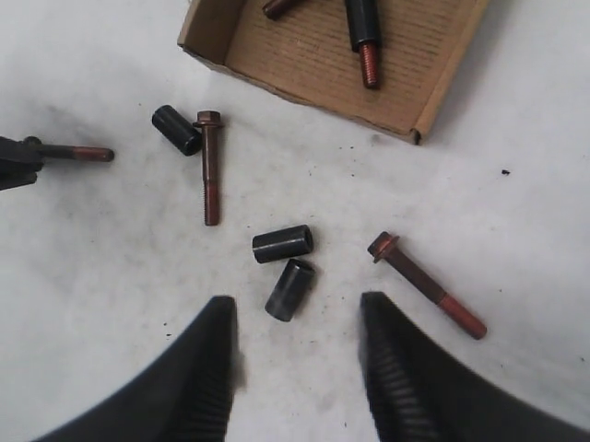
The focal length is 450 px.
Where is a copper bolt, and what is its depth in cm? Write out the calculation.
Pixel: (383, 248)
Edge pixels: (376, 239), (476, 339)
Span in the image = √((476 − 376)² + (339 − 239)²) = 141 px
Physical span ≈ 7.4 cm
Depth = focal length × physical span ÷ span in the image = 450 × 7.4 ÷ 141 = 23.6 cm
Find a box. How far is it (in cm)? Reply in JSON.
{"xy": [298, 55], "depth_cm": 28.7}
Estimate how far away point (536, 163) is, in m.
0.244
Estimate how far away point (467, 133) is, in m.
0.255
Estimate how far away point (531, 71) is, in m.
0.247
